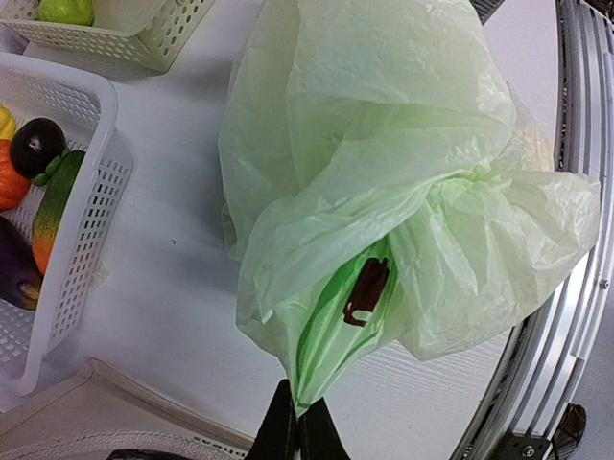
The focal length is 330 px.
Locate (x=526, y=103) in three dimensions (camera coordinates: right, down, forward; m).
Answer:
(0.248, -0.132, 0.280)

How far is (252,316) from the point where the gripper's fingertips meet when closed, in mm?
28

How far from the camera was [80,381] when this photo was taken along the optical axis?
24.1 cm

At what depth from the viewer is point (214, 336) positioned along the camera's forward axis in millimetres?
272

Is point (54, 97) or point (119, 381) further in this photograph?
point (119, 381)

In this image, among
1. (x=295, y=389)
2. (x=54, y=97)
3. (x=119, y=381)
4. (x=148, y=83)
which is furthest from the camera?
(x=148, y=83)

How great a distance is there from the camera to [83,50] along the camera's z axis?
0.28m

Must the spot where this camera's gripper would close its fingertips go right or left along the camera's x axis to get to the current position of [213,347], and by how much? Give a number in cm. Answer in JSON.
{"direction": "left", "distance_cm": 7.5}

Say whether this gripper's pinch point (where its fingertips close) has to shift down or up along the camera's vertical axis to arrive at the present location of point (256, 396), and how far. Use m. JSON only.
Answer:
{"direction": "down", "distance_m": 0.102}

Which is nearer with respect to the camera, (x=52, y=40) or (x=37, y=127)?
(x=37, y=127)

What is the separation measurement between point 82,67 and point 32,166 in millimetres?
147

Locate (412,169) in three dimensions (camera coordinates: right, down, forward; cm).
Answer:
(3.3, -1.6, 9.1)

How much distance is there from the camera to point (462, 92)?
0.300 ft

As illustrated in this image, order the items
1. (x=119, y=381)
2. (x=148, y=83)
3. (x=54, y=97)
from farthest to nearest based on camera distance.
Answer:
(x=148, y=83) → (x=119, y=381) → (x=54, y=97)

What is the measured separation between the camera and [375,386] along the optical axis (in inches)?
10.35

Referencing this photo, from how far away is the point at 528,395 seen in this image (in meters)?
0.24

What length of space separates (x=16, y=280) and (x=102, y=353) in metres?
0.11

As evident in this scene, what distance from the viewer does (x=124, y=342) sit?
0.900ft

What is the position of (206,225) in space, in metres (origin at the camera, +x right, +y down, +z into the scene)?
(-0.081, 0.001, 0.281)

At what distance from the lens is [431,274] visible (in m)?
0.10

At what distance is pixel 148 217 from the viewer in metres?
0.28

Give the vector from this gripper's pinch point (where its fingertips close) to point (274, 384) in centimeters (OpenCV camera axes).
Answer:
(-2.0, 9.0, 17.3)

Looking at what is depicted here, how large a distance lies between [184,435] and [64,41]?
41.7cm

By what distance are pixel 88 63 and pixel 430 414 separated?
53.1 cm

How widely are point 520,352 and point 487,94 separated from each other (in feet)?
0.93

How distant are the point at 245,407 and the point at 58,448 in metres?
0.17

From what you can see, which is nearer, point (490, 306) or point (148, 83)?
point (490, 306)
